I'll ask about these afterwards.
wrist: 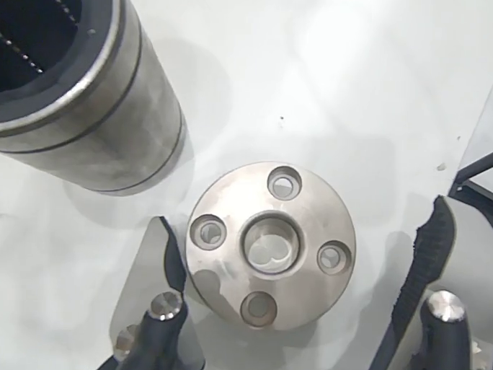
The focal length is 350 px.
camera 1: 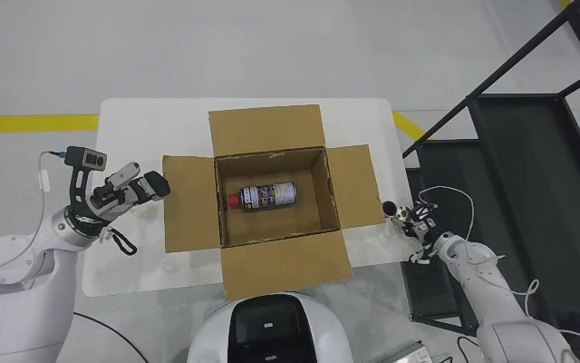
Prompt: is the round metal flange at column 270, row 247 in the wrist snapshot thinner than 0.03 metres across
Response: no

